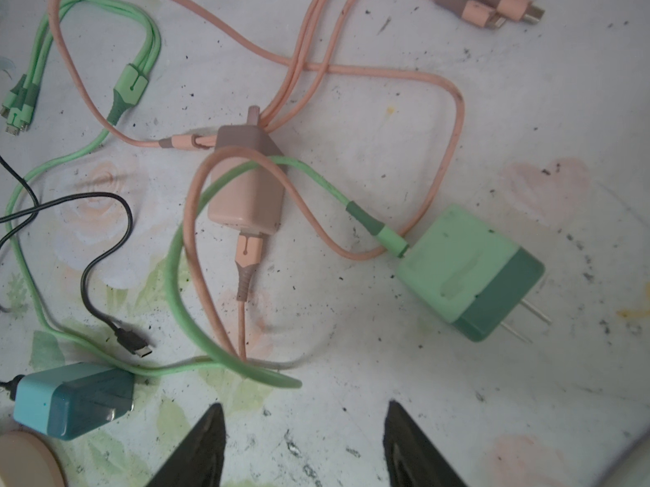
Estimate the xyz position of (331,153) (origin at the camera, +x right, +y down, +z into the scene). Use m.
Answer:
(0.003, -0.049, 0.169)

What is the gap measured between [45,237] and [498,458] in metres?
0.329

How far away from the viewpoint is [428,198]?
143 millimetres

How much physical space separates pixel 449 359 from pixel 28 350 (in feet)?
0.980

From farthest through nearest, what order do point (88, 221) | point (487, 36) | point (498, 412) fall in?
point (88, 221) → point (487, 36) → point (498, 412)

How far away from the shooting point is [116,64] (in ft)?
0.701

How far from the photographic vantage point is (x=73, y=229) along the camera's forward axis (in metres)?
0.200

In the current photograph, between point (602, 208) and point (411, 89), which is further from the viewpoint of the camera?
point (411, 89)

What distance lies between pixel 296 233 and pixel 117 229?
0.448 feet

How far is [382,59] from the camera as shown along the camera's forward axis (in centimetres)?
17.1

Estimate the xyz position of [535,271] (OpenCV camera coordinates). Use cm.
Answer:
(8.3, 1.1, 11.7)

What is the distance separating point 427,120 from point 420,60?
0.034 meters

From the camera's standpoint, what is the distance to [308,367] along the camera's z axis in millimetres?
153

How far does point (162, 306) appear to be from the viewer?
177 millimetres

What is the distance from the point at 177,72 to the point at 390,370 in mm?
235

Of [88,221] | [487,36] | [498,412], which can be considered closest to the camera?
[498,412]

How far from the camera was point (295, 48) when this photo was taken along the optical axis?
183 millimetres

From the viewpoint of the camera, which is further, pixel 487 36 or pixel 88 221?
pixel 88 221

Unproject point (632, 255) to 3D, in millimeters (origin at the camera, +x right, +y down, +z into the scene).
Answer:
(137, 5, 135)

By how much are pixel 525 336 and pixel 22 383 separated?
27.2 centimetres

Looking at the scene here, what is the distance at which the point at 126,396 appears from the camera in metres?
0.166

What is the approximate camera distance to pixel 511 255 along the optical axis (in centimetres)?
11.9

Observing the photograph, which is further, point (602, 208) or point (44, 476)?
point (44, 476)
